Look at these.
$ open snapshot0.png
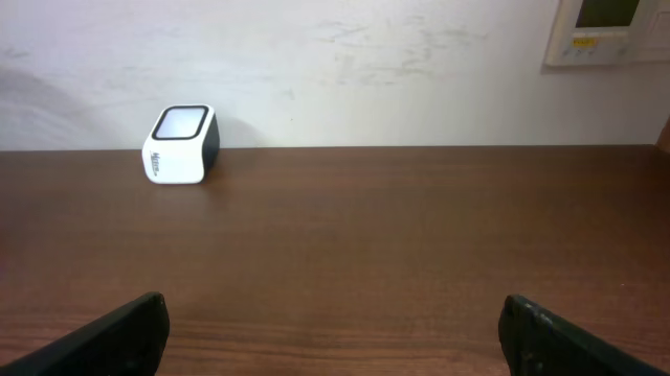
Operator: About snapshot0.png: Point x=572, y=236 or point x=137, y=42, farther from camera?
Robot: Point x=137, y=42, it's more distant.
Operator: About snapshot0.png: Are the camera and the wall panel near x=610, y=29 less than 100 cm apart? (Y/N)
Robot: Y
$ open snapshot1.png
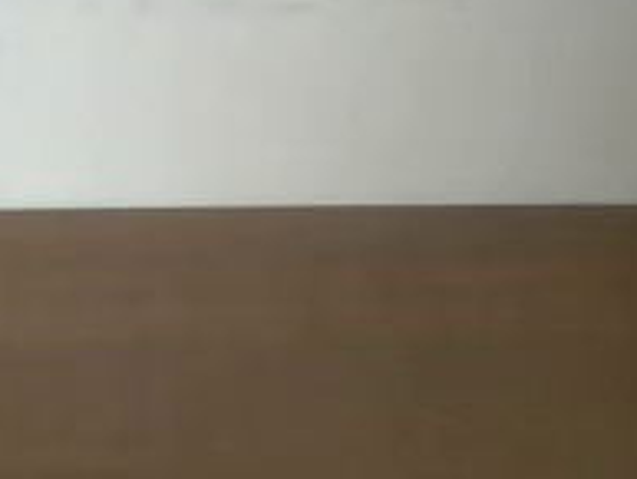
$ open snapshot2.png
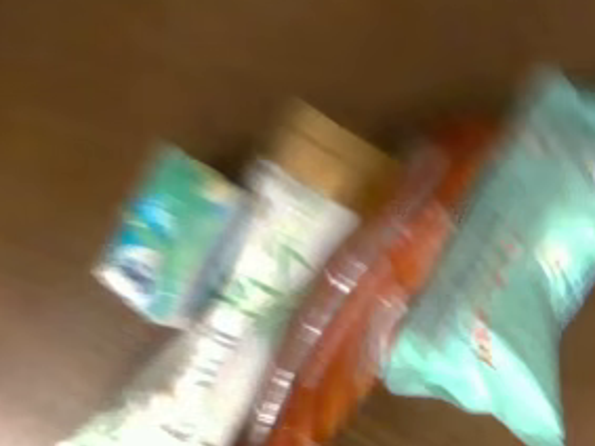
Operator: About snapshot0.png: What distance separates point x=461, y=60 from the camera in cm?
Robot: 55.8 cm.
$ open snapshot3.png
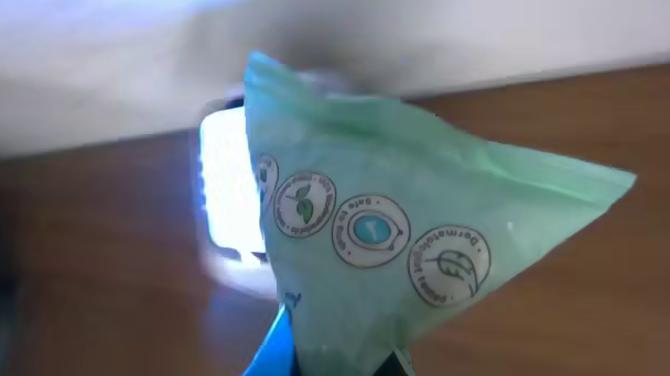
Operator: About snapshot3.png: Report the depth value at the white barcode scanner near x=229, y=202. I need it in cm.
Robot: It's roughly 19.2 cm from the lens.
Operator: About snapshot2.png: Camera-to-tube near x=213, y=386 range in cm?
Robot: I'd estimate 28.1 cm.
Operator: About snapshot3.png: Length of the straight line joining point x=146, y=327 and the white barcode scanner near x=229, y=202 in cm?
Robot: My estimate is 19.0 cm.
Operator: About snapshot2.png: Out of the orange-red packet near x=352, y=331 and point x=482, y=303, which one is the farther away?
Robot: That's the orange-red packet near x=352, y=331.
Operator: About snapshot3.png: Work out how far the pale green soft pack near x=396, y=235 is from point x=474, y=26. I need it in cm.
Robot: Estimated: 15.9 cm.
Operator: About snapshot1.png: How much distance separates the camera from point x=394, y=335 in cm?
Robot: The depth is 51.3 cm.
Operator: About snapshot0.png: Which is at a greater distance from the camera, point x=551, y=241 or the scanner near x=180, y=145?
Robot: It's the scanner near x=180, y=145.
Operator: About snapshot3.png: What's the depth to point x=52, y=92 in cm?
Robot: I'd say 30.8 cm.
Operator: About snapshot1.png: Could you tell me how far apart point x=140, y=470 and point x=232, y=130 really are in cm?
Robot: Just about 26.9 cm.
